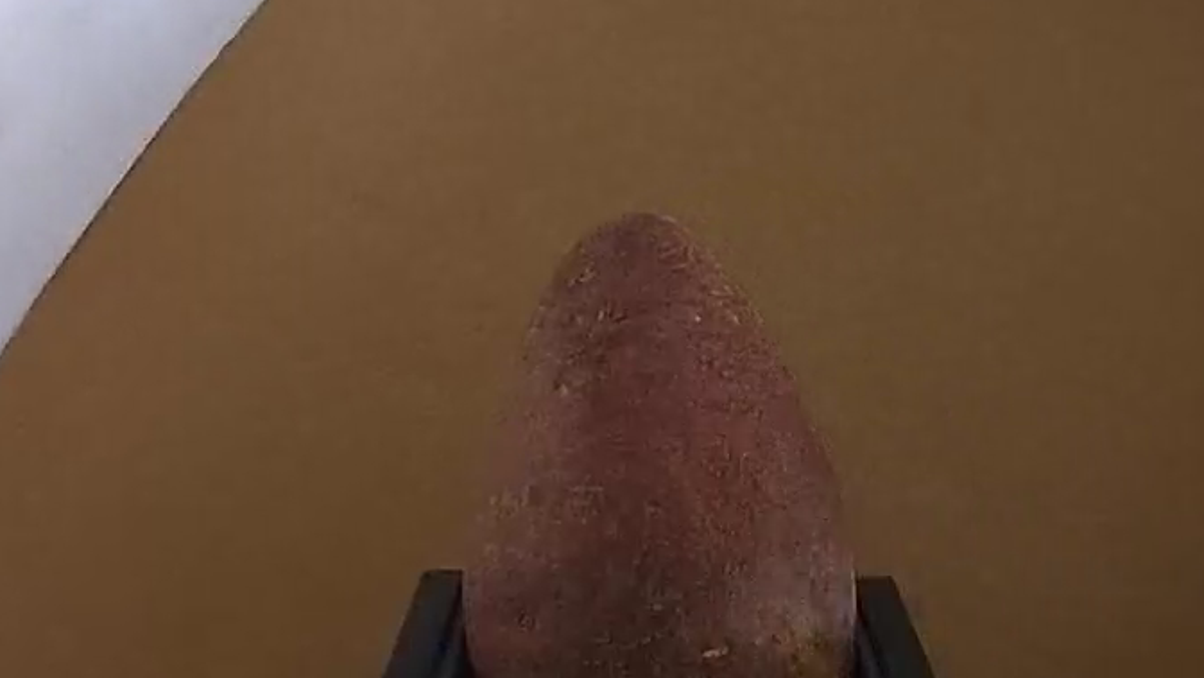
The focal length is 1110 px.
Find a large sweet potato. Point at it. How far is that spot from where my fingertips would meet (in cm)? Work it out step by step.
Where the fingertips would meet: pixel (648, 609), depth ≈ 13.1 cm
Large sweet potato: pixel (660, 587), depth ≈ 9.2 cm
Ahead = object depth - fingertip depth = 9.2 - 13.1 = -3.9 cm
Right of the fingertips ≈ 0.1 cm
Down from the fingertips ≈ -1.2 cm
Straight-line distance = sqrt(ahead^2 + right^2 + down^2) = sqrt((-3.9)^2 + 0.1^2 + (-1.2)^2) = 4.1 cm
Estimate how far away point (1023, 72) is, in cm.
28.4
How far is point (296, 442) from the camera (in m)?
0.22
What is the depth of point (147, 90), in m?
0.23
